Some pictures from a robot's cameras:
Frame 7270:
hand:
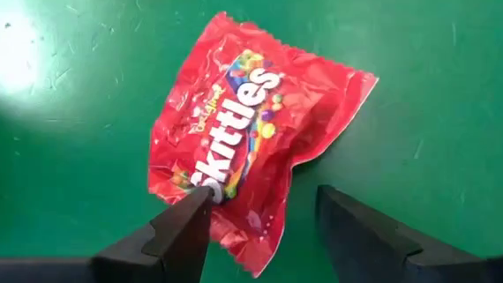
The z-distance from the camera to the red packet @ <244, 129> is 4 inches.
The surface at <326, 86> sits 4 inches from the camera.
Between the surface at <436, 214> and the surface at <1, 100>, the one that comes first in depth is the surface at <436, 214>.
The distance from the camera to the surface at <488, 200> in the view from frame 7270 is 4 inches.
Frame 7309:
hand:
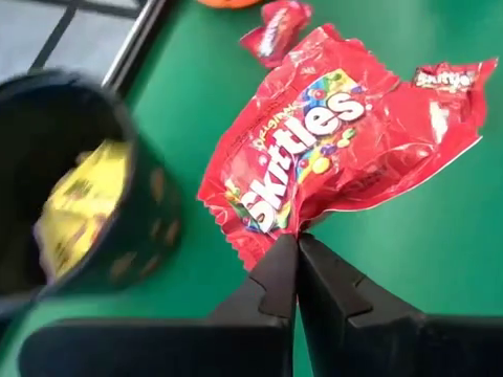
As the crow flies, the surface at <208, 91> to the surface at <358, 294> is 14 inches.
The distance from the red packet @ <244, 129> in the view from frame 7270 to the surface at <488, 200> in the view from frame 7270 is 3 inches.
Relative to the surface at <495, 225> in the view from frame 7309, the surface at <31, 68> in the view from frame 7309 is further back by 58 inches.
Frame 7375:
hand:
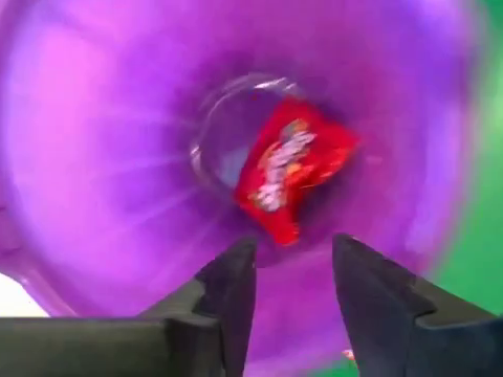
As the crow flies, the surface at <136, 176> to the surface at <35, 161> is 2 inches.
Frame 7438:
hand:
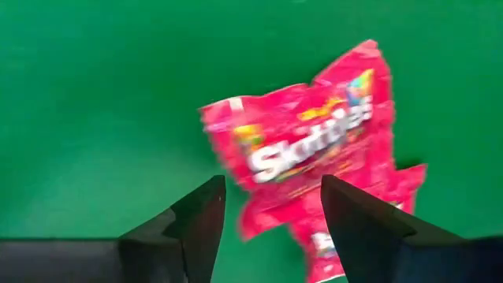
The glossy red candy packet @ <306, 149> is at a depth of 4 inches.
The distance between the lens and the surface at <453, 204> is 7 inches.
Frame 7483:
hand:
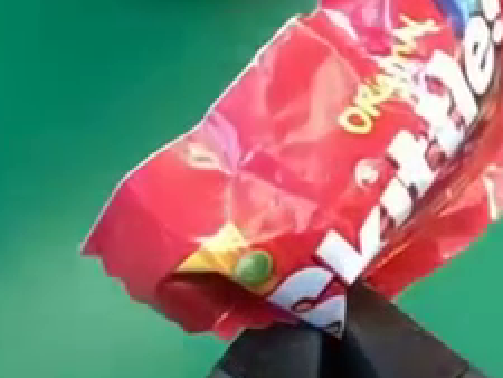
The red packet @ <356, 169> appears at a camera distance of 4 inches.
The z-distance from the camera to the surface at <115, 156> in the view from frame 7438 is 4 inches.
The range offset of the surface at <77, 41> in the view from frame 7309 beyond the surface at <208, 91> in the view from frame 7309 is 54 inches.
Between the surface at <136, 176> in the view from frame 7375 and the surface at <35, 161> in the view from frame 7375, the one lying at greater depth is the surface at <136, 176> in the view from frame 7375.
